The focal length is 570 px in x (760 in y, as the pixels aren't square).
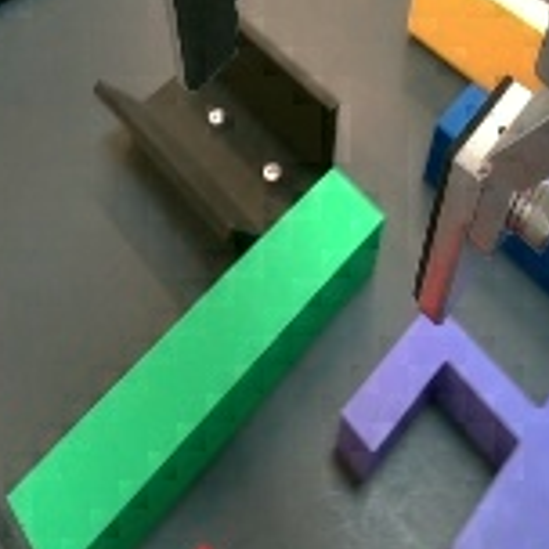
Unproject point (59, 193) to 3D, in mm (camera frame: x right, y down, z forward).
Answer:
(-133, -38, 351)

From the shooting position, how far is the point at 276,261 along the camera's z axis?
11.15 inches

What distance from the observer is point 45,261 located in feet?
1.079

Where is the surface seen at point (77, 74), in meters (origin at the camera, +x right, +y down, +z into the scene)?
(-0.138, -0.106, 0.397)

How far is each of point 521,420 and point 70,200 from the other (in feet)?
0.885

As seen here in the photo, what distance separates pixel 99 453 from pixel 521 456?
184mm

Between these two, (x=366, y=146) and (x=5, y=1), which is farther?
(x=5, y=1)

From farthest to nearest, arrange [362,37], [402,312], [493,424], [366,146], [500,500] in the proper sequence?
1. [362,37]
2. [366,146]
3. [402,312]
4. [493,424]
5. [500,500]

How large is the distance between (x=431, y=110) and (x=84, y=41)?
25.0cm

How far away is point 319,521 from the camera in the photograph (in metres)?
0.264

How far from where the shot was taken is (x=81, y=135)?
372mm

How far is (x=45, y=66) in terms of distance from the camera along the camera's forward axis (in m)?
0.400

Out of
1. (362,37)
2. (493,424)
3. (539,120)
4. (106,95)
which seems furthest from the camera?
(362,37)

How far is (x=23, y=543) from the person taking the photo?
0.261m

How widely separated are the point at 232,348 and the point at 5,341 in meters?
0.134

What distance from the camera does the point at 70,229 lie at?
13.33 inches

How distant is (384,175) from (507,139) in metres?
0.252

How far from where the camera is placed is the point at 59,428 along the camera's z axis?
0.285 metres

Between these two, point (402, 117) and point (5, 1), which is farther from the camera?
point (5, 1)

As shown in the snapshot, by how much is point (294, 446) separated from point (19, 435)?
0.453ft

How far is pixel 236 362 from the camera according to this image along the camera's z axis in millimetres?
259

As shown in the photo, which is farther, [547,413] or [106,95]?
[106,95]

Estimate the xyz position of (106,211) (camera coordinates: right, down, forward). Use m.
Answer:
(-0.102, -0.029, 0.344)
